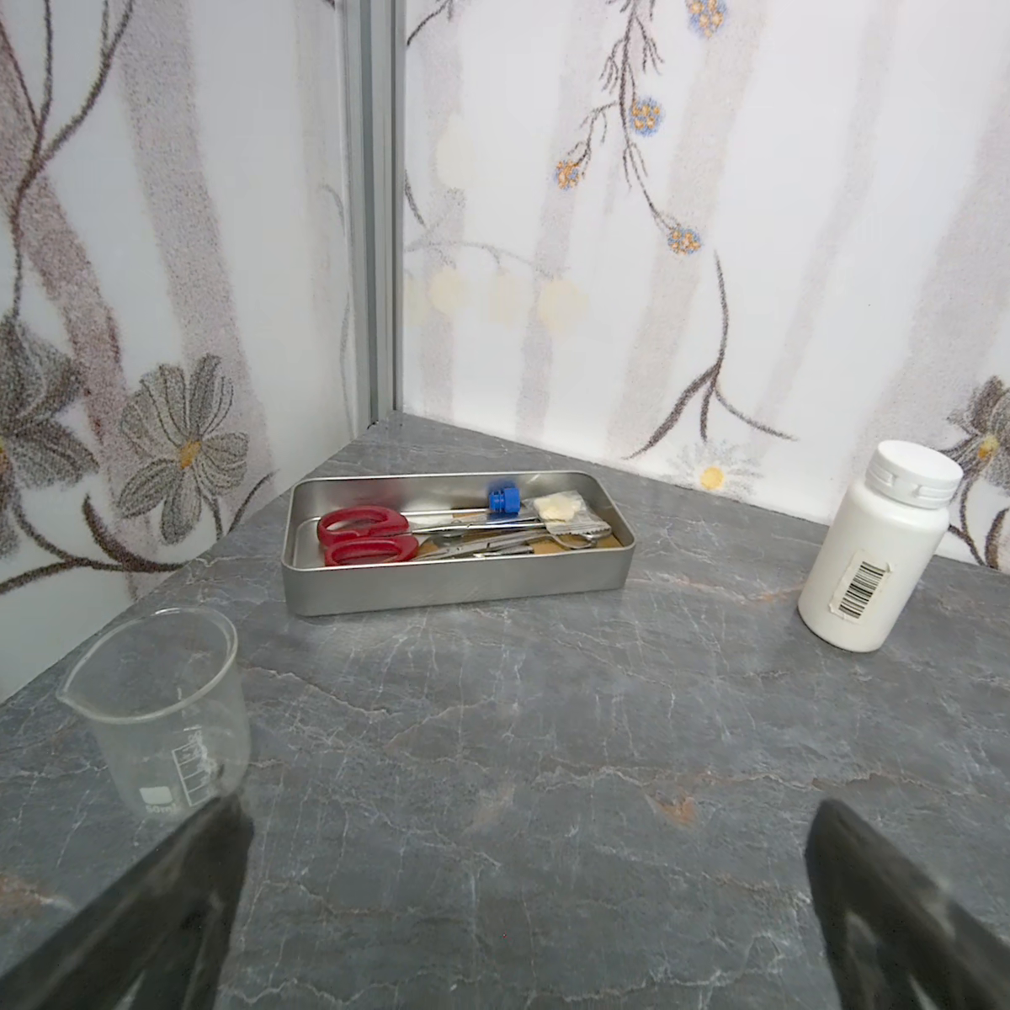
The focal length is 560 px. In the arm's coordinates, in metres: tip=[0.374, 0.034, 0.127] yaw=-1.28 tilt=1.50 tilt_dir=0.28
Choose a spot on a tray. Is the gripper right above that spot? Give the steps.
Tray: pixel (457, 580)
Where the gripper would land: below the image
Error right in the image ~ -0.021 m
Error up in the image ~ 0.192 m
Image right, in the arm's axes = (cos(yaw), sin(yaw)) = (cos(-1.28), sin(-1.28)) = (0.287, -0.958)
Image up, in the arm's axes = (-sin(yaw), cos(yaw)) = (0.958, 0.287)
Move = error right * image right + error up * image up = -0.021 * (0.287, -0.958) + 0.192 * (0.958, 0.287) = (0.178, 0.075) m
Goal = tip + move = (0.374, 0.034) + (0.178, 0.075) = (0.552, 0.109) m
Length of the move = sqrt(0.178**2 + 0.075**2) = 0.193 m
Lined up (within 0.02 m)? 0.193 >= 0.02, so no
